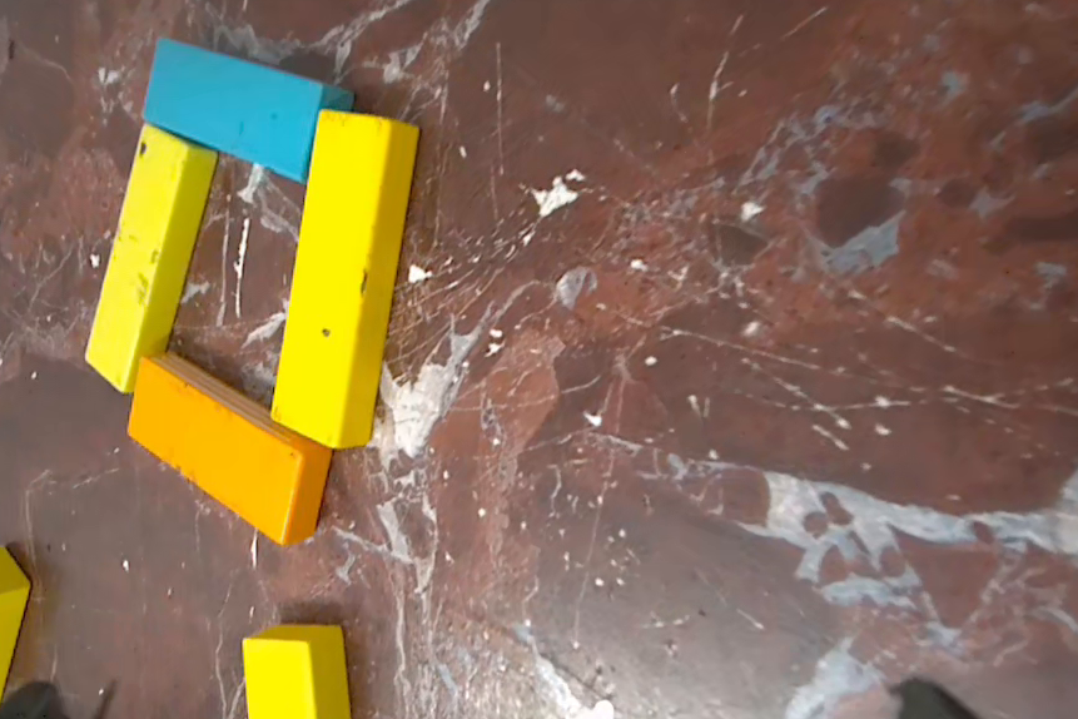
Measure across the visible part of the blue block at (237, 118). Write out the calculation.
Real span ~ 3.0 cm
Edges: (225, 154), (257, 64)
Span in the image = sqrt((257 - 225)**2 + (154 - 64)**2) = 96 px
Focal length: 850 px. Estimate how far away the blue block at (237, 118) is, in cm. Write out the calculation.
Depth = focal length * real span / span in the image = 850 * 3.0 / 96 = 26.6 cm
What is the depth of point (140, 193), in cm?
31.0
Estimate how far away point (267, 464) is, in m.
0.263
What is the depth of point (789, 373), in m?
0.188
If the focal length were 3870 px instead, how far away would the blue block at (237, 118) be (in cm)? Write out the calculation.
Depth = focal length * real span / span in the image = 3870 * 3.0 / 96 = 120.9 cm
